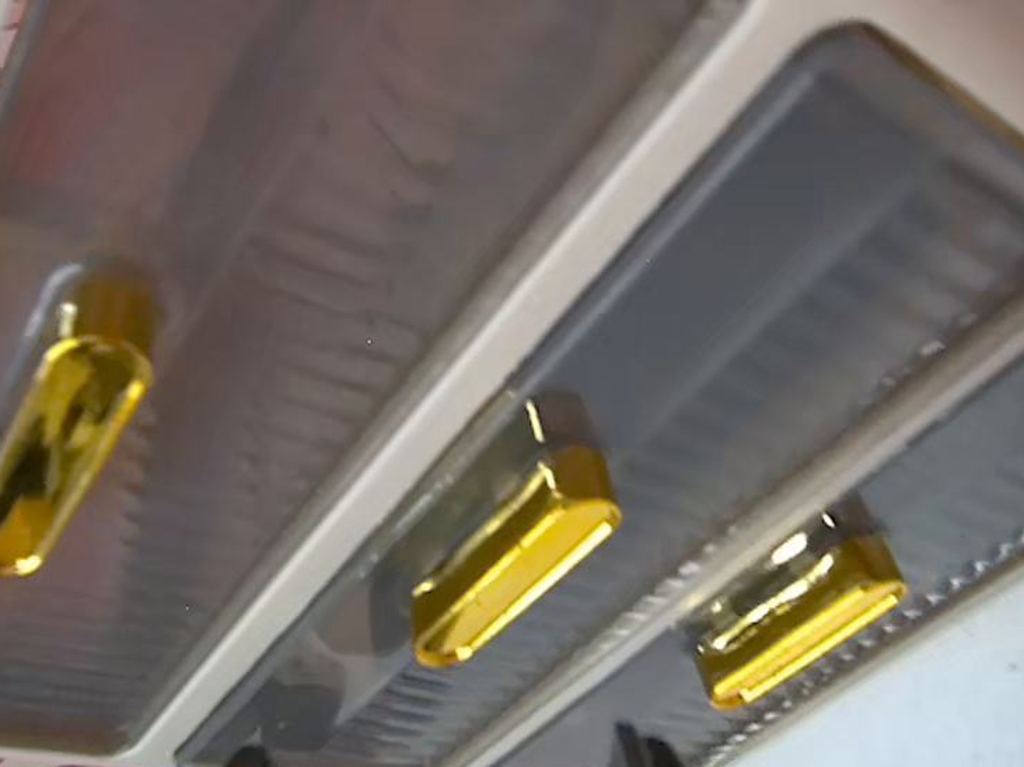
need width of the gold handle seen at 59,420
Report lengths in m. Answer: 0.014 metres
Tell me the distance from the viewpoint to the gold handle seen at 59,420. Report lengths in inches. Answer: 4.7 inches
